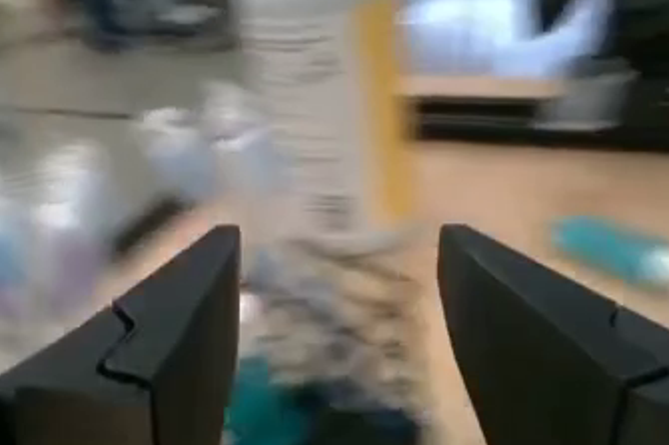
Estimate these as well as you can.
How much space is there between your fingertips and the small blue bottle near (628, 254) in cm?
36.6
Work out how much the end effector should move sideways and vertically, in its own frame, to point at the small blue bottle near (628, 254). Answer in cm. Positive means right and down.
[21.0, 15.3]
